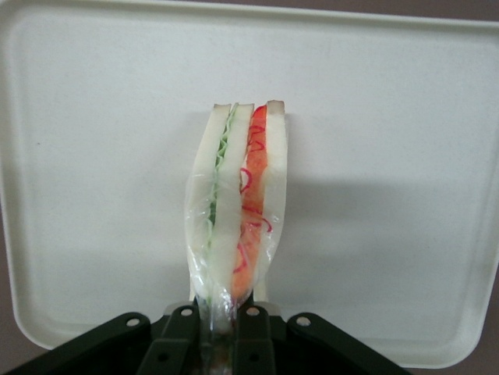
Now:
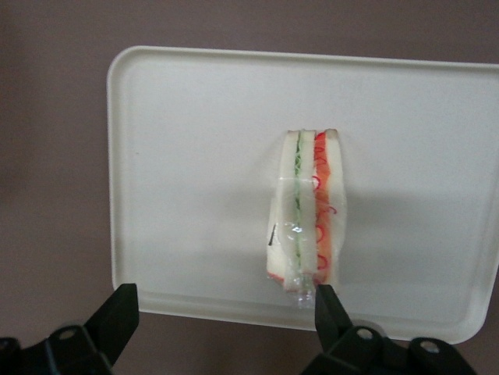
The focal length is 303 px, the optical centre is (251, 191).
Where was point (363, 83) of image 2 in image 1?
[332, 48]
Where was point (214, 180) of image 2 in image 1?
[144, 177]
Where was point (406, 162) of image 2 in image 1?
[387, 149]
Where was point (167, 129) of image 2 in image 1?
[77, 110]
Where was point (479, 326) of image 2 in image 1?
[475, 343]
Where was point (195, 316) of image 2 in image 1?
hidden
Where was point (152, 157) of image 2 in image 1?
[59, 148]
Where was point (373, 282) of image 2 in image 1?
[349, 298]
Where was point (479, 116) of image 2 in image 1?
[474, 89]
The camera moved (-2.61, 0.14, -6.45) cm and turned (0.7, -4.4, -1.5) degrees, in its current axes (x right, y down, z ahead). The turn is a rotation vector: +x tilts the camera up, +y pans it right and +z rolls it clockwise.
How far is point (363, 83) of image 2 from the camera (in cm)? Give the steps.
Match in image 1: (332, 48)
Lens distortion: small
With the camera's turn undone = (332, 48) rotated by (-0.7, 4.4, 1.5) degrees = (361, 52)
Shift in y = 52 - 83 = -31 px
Pixels from centre = 52 - 191 = -139 px
Depth = (focal length * move down - pixels from centre * move ahead) / shift = (303 * 0.14 - (-139) * (-6.45)) / (-31) = (42.42 - 896.55) / (-31) = -854.13 / (-31) = 27.6 cm
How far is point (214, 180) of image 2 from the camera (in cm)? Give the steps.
Match in image 1: (144, 177)
Lens distortion: small
With the camera's turn undone = (144, 177) rotated by (-0.7, 4.4, 1.5) degrees = (170, 179)
Shift in x = 170 - 214 = -44 px
Pixels from centre = 170 - 251 = -81 px
Depth = (focal length * move right - pixels from centre * move ahead) / shift = (303 * (-2.61) - (-81) * (-6.45)) / (-44) = (-790.83 - 522.45) / (-44) = -1313.28 / (-44) = 29.8 cm
